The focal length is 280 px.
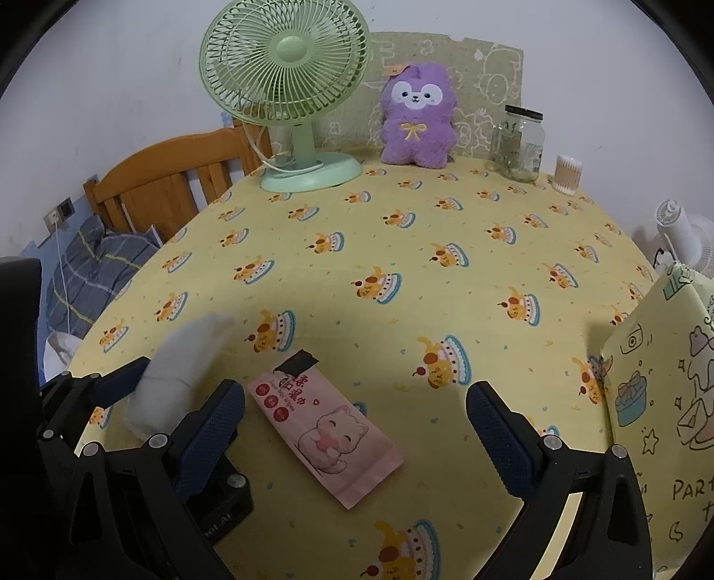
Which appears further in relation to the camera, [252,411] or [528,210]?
[528,210]

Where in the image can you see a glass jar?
[520,142]

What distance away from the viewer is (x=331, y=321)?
0.189 metres

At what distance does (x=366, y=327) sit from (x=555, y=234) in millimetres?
269

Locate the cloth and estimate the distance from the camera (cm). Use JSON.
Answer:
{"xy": [178, 379], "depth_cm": 12.7}

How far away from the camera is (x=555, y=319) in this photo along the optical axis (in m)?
0.173

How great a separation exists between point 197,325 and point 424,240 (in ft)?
0.686

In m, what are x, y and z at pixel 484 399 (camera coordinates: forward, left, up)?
(0.094, -0.050, -0.036)

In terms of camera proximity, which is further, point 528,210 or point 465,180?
point 465,180

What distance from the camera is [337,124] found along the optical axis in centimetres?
49.5

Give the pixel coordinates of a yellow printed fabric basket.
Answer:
[660, 379]

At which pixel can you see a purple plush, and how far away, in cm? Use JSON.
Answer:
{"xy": [417, 116], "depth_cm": 37.0}

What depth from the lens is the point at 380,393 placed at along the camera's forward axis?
0.487ft

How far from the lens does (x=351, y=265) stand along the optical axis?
0.765 feet

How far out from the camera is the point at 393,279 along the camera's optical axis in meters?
0.217

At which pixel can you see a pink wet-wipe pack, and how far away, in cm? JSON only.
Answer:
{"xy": [325, 423], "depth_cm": 12.8}

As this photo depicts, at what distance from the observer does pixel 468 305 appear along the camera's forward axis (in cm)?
19.1

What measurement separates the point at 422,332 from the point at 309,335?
75 millimetres

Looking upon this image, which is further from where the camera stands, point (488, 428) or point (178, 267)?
point (178, 267)

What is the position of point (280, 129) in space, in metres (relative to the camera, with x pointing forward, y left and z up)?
(0.519, 0.169, 0.404)

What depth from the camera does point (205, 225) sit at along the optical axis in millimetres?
328

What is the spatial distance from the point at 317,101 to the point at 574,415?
1.332 ft

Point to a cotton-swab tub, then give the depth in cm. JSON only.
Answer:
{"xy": [567, 174], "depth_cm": 34.6}
